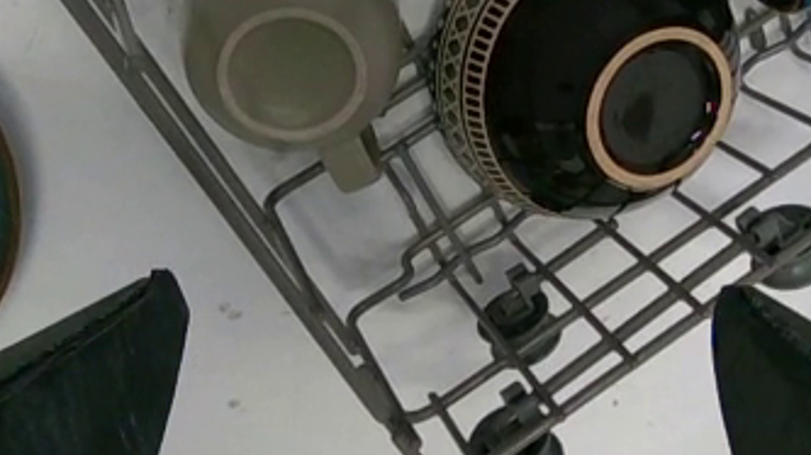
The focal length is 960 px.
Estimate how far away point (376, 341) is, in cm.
37.7
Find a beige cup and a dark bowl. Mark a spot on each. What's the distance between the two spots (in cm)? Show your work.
Beige cup: at (288, 47), depth ≈ 25.4 cm
Dark bowl: at (585, 83), depth ≈ 28.8 cm
Offset in the image plane ≈ 8.3 cm
Depth offset = 28.8 - 25.4 = 3.4 cm
Straight-line distance = sqrt(offset in the image plane^2 + depth offset^2) = sqrt(8.3^2 + 3.4^2) = 9.0 cm
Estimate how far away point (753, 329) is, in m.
0.128
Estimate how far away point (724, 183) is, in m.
0.420
